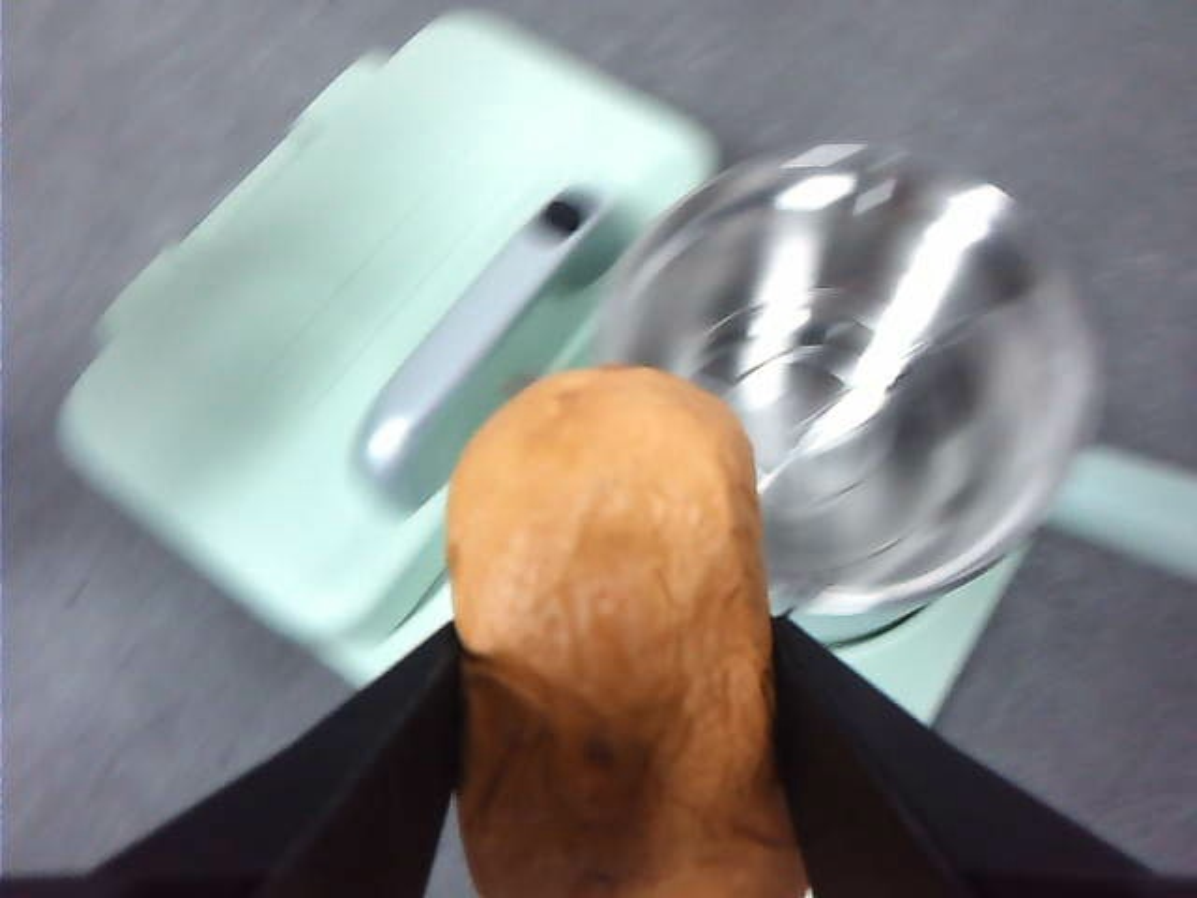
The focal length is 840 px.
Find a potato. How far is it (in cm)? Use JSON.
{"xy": [616, 620], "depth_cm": 10.7}
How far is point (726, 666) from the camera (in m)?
0.109
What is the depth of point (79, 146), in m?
0.496
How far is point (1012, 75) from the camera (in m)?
0.483
